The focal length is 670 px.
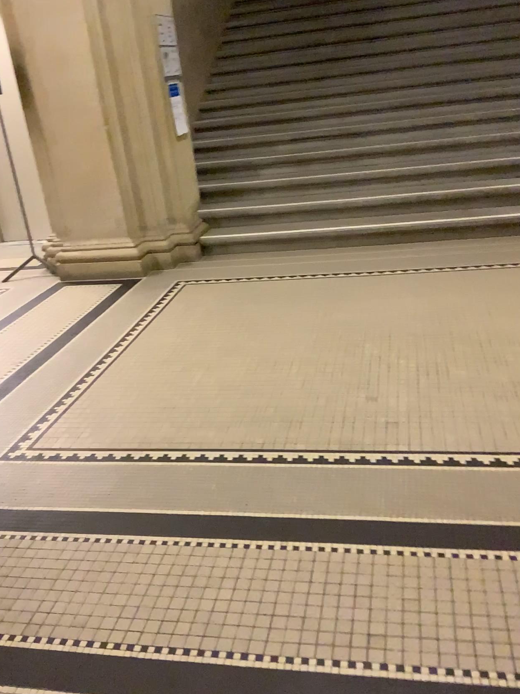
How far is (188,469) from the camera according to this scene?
8.43 ft

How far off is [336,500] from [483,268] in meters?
2.70

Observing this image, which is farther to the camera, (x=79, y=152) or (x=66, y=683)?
(x=79, y=152)

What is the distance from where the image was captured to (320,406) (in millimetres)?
2920

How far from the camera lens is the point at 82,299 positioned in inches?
189

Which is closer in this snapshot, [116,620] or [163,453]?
[116,620]

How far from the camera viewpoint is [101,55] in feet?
15.7

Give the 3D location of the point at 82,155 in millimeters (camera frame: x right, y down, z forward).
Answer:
(-1332, -1434, 4988)

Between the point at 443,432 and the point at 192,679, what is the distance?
139 centimetres

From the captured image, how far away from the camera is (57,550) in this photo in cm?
220

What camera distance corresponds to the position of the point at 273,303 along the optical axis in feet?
14.0

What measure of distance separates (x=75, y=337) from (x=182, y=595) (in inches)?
95.9

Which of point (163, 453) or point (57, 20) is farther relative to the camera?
point (57, 20)

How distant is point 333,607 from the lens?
72.5 inches

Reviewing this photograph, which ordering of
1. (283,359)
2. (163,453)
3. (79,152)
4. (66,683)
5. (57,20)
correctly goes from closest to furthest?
(66,683) < (163,453) < (283,359) < (57,20) < (79,152)

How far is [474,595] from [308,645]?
1.58 feet

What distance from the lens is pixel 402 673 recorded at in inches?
63.8

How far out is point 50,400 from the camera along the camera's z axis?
328 centimetres

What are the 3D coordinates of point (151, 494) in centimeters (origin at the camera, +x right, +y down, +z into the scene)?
(-40, 54, 245)

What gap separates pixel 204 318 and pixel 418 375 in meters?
1.53

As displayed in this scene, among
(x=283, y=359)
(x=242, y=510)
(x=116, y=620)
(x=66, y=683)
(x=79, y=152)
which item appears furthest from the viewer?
(x=79, y=152)

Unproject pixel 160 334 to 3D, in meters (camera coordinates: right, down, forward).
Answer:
(-0.59, -0.07, 3.97)

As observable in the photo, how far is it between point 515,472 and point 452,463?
215 mm
